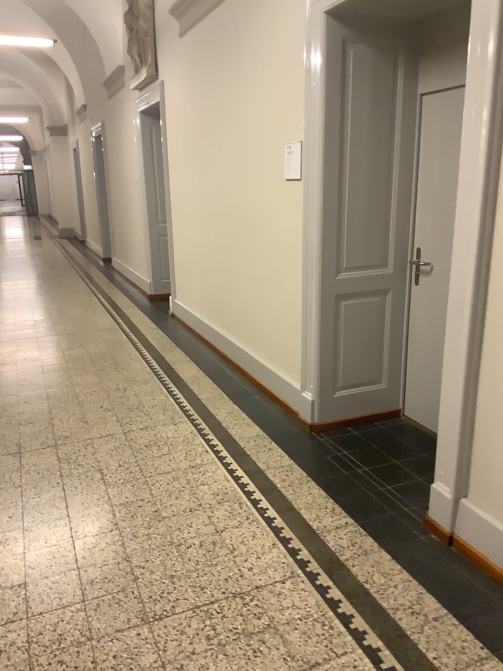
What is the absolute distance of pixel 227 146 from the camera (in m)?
4.38

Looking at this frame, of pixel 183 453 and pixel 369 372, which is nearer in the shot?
pixel 183 453

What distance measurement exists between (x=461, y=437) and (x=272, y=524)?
92cm

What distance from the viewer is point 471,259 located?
2.04m

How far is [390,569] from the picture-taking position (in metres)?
2.21

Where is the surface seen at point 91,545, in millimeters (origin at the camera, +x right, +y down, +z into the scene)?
(-684, 934, 2391)

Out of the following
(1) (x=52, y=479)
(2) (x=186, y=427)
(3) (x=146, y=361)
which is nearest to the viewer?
(1) (x=52, y=479)

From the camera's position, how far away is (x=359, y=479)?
2.89 m

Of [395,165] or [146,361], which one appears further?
[146,361]

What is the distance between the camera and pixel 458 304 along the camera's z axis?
214 cm

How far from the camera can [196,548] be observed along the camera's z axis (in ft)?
7.77

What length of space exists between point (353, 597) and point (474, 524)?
0.58 meters

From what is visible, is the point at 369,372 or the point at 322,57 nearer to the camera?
the point at 322,57

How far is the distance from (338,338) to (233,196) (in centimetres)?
164

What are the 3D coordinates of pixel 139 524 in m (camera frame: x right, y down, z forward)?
(-0.51, 0.89, 2.53)

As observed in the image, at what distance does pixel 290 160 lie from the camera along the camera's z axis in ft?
11.2

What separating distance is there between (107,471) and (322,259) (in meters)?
1.68

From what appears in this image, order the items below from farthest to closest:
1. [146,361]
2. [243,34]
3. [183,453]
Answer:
[146,361] → [243,34] → [183,453]

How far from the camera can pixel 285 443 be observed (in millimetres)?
3318

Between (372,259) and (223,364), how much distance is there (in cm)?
186

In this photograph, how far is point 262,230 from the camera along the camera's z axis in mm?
3934

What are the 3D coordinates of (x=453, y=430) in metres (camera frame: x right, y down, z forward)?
(0.83, 0.42, 2.27)

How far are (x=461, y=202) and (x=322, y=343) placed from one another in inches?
55.7
